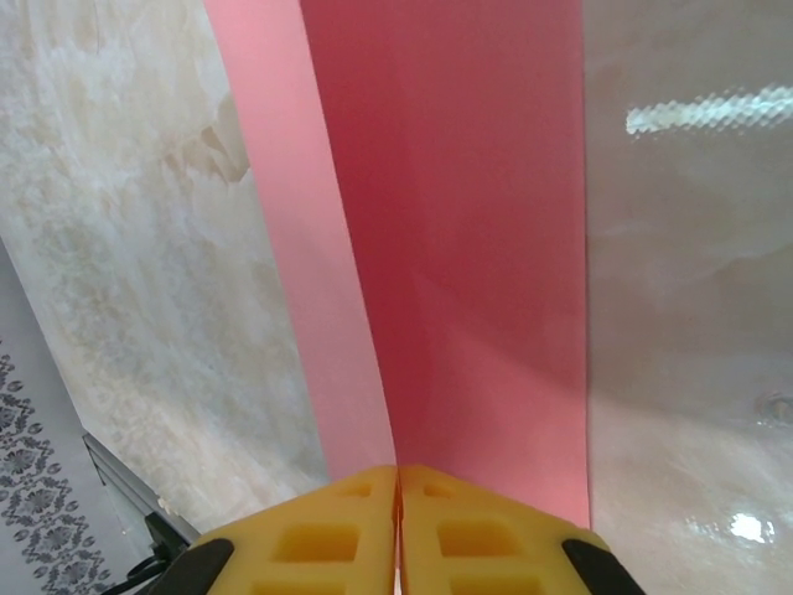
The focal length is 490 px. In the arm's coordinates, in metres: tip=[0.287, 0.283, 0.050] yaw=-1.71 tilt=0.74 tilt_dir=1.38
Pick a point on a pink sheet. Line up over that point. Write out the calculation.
Pink sheet: at (452, 108)
Where the gripper would land: (437, 455)
Gap right in the picture ~ -0.005 m (measured in the arm's xy plane; from this camera angle, the point appears right of the landing spot)
Gap up in the picture ~ 0.067 m
Picture right, in the arm's axes = (cos(yaw), sin(yaw)) = (cos(-1.71), sin(-1.71)) = (-0.139, -0.990)
Picture up, in the arm's axes = (-sin(yaw), cos(yaw)) = (0.990, -0.139)
Move = gap right * picture right + gap up * picture up = -0.005 * (-0.139, -0.990) + 0.067 * (0.990, -0.139) = (0.067, -0.004) m
Goal = tip + move = (0.287, 0.283) + (0.067, -0.004) = (0.354, 0.279) m
Length of the move = sqrt(0.067**2 + (-0.004)**2) = 0.067 m
Lined up already (within 0.02 m)? 0.067 >= 0.02, so no
